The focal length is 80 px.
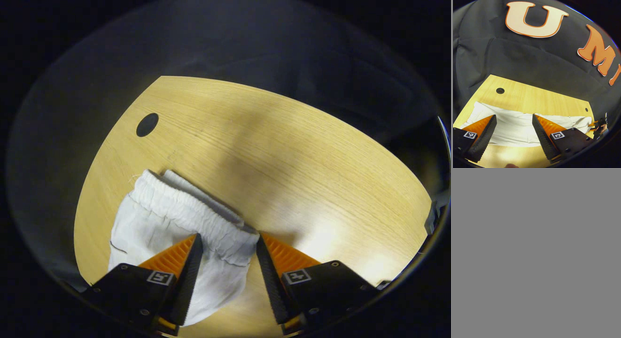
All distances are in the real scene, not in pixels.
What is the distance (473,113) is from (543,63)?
52.1 cm

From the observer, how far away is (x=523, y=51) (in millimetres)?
395

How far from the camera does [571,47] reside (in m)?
0.340

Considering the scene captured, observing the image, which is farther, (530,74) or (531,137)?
(530,74)

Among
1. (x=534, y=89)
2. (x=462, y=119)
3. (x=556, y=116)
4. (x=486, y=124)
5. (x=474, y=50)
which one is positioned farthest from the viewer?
(x=534, y=89)

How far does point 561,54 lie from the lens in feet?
1.258

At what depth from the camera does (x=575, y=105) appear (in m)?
0.687

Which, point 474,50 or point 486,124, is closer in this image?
point 486,124

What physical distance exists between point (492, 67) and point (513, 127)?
484 mm

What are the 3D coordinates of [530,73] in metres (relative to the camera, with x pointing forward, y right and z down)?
(0.528, -0.044, -0.086)

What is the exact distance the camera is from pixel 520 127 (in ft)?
1.064

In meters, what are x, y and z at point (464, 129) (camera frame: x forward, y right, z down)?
(0.045, -0.090, 0.073)

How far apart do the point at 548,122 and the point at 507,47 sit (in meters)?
0.458

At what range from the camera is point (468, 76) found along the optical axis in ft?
1.176

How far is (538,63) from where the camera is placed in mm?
455

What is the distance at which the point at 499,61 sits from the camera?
1.453 ft

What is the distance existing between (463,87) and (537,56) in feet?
1.975

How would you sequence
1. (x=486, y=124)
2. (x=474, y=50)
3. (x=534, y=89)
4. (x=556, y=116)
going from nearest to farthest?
(x=486, y=124) → (x=474, y=50) → (x=556, y=116) → (x=534, y=89)

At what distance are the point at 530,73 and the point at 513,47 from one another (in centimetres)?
23.3

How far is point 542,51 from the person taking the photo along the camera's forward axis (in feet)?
1.264

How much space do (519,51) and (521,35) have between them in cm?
11.9

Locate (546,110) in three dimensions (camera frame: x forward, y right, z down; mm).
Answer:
(495, 80, 210)

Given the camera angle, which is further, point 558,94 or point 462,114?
point 558,94
